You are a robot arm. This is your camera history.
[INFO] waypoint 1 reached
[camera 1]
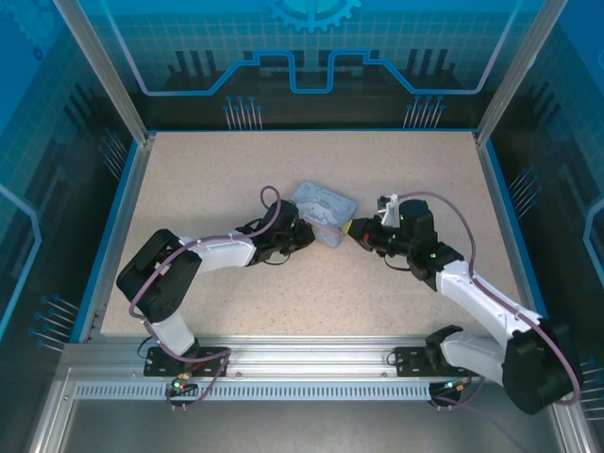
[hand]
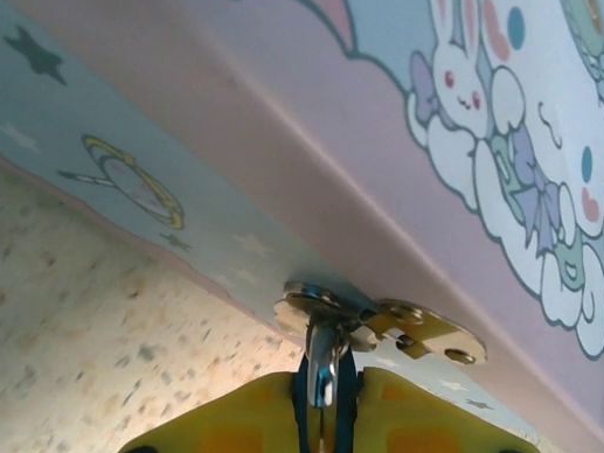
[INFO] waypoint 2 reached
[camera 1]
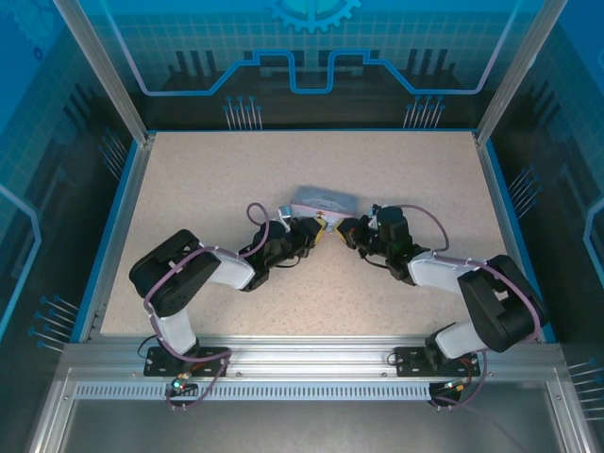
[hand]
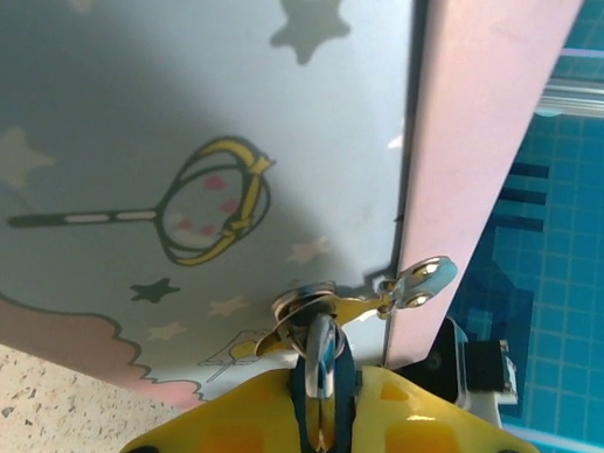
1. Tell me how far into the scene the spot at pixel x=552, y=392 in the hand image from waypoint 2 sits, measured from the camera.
23.4 inches
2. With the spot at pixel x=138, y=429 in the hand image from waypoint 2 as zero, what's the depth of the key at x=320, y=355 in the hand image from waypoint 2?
-6.0 inches
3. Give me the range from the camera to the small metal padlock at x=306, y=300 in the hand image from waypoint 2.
3.3 inches
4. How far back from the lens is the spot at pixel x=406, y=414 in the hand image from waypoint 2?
2.8 inches
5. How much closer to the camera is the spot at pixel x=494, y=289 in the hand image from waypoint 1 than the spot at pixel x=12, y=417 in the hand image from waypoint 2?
3.4 inches
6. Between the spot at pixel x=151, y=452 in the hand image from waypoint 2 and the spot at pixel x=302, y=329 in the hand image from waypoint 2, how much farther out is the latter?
0.9 inches
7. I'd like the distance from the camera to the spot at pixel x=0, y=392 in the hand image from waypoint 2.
5.7 inches
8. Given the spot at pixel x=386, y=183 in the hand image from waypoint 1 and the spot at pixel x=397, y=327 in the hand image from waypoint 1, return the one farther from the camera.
The spot at pixel x=397, y=327 in the hand image from waypoint 1
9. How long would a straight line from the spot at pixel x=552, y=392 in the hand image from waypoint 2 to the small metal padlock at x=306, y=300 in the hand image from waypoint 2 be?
25.5 inches
